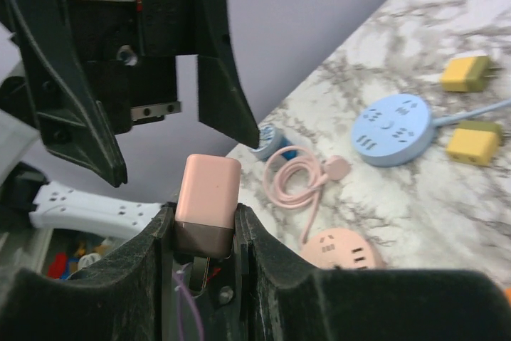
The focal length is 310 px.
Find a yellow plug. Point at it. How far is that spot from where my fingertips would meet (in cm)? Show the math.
Where the fingertips would meet: pixel (206, 211), depth ≈ 14.9 cm
Yellow plug: pixel (464, 77), depth ≈ 39.4 cm
Ahead = object depth - fingertip depth = 39.4 - 14.9 = 24.5 cm
Right of the fingertips ≈ 32.2 cm
Down from the fingertips ≈ -14.1 cm
Total distance = √(ahead² + right² + down²) = √(24.5² + 32.2² + (-14.1)²) = 42.8 cm
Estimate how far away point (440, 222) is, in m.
0.356
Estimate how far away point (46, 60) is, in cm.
15.6
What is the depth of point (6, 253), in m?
2.188
